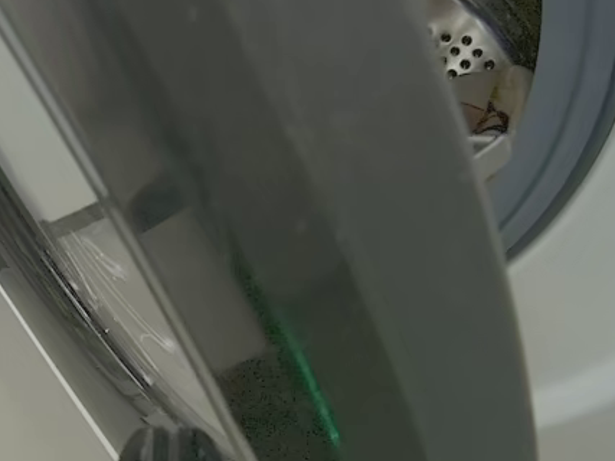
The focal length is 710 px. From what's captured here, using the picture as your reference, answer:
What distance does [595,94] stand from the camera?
281 millimetres

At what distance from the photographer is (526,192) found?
0.313 m

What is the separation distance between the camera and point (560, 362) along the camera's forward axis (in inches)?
13.50

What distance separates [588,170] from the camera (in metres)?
0.300

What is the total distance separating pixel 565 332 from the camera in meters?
0.338

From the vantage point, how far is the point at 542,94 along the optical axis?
287mm

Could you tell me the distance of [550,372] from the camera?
348 millimetres

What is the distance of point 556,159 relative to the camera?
0.301 metres
